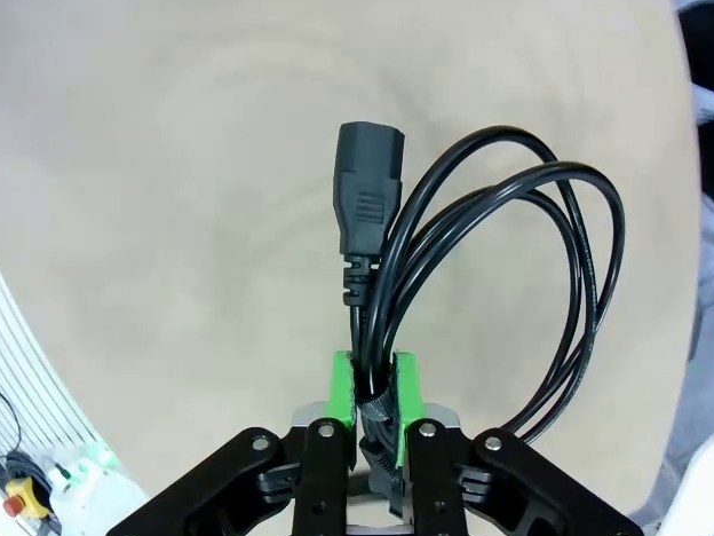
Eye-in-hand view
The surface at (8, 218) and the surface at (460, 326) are 37.3 cm apart.
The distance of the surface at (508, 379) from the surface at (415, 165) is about 19.1 cm.
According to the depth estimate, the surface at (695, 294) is 29.8 cm from the camera.
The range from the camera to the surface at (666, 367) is 32.7 cm.
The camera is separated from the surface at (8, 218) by 24.9 cm.
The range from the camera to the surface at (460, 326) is 29.7 cm.
